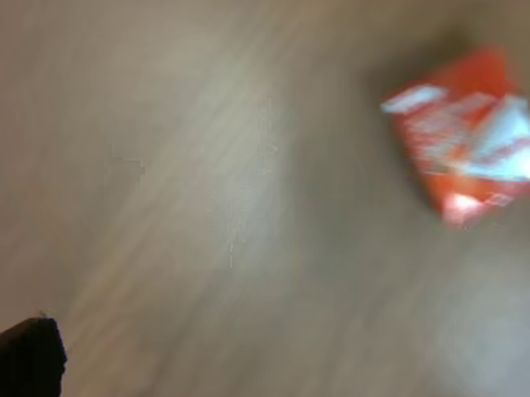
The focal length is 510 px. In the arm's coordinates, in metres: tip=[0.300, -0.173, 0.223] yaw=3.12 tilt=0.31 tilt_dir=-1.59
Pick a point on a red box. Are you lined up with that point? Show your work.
Red box: at (458, 112)
Where the gripper would land: (299, 173)
Gap right in the picture: about 0.090 m
Gap up in the picture: about 0.040 m
Picture right, in the arm's axes = (cos(yaw), sin(yaw)) = (cos(3.12), sin(3.12)) = (-1.000, 0.022)
Picture up, in the arm's axes = (-sin(yaw), cos(yaw)) = (-0.022, -1.000)
Move = gap right * picture right + gap up * picture up = 0.090 * (-1.000, 0.022) + 0.040 * (-0.022, -1.000) = (-0.091, -0.038) m
Target = tip + move = (0.300, -0.173) + (-0.091, -0.038) = (0.209, -0.211) m
Length of the move = sqrt((-0.091)^2 + (-0.038)^2) = 0.099 m
Lined up (within 0.02 m)? 0.099 >= 0.02, so no
